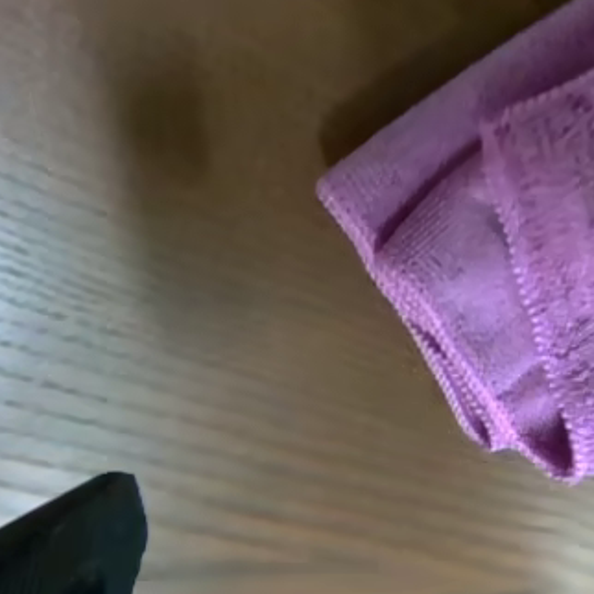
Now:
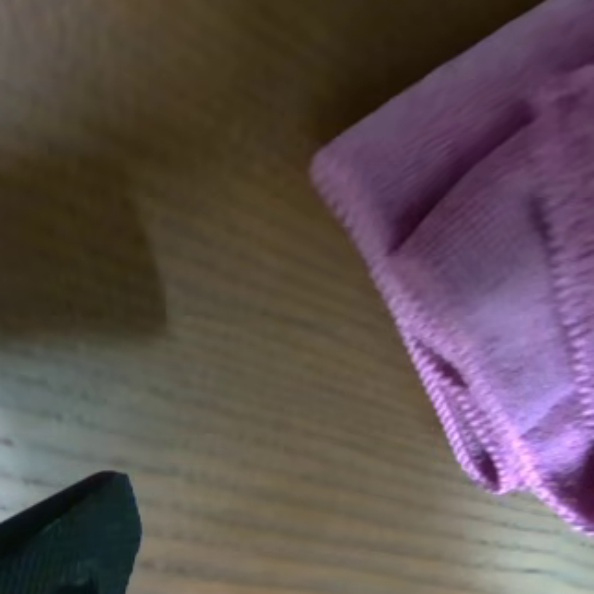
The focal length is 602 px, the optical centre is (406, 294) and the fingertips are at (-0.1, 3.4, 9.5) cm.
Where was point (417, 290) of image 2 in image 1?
[397, 280]
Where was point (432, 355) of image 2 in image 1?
[423, 333]
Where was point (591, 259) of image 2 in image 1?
[539, 251]
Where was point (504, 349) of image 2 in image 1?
[474, 325]
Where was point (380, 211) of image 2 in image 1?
[365, 221]
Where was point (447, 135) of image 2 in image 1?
[417, 160]
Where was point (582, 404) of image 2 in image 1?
[544, 370]
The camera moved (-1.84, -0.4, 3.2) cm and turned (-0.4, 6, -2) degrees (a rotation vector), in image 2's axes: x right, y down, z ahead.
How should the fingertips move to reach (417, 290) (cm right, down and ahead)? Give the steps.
Match in image 1: (397, 280)
Lens distortion: small
Without the rotation = (397, 280) rotated by (0.4, -6, 2) degrees = (334, 274)
Disparity in x = 334 - 417 = -83 px
Pixels from centre = 334 - 406 = -72 px
Depth = (focal length × move right - pixels from centre × move ahead) / disparity = (602 × (-1.84) - (-72) × 3.2) / (-83) = (-1107.68 - (-230.4)) / (-83) = -877.28 / (-83) = 10.6 cm
Right of the camera = (x - centre x) × depth / focal length = (417 - 406) × 10.6 / 602 = 0.2 cm
Down from the camera = (y - centre y) × depth / focal length = (290 - 294) × 10.6 / 602 = -0.1 cm
From the fingertips = (right, down, depth) - fingertips = (0.2, -0.1, 10.6) - (-0.1, 3.4, 9.5) = (0.3, -3.5, 1.1) cm
Between the fingers? no
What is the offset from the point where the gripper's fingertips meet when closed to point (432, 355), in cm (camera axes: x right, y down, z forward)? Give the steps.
Match in image 1: (423, 333)
Lens distortion: small
Without the rotation = (423, 333) rotated by (0.4, -6, 2) degrees = (359, 328)
Disparity in x = 359 - 432 = -73 px
Pixels from centre = 359 - 406 = -47 px
Depth = (focal length × move right - pixels from centre × move ahead) / disparity = (602 × (-1.84) - (-47) × 3.2) / (-73) = (-1107.68 - (-150.4)) / (-73) = -957.28 / (-73) = 13.1 cm
Right of the camera = (x - centre x) × depth / focal length = (432 - 406) × 13.1 / 602 = 0.6 cm
Down from the camera = (y - centre y) × depth / focal length = (355 - 294) × 13.1 / 602 = 1.3 cm
From the fingertips = (right, down, depth) - fingertips = (0.6, 1.3, 13.1) - (-0.1, 3.4, 9.5) = (0.7, -2.1, 3.6) cm
Between the fingers? no
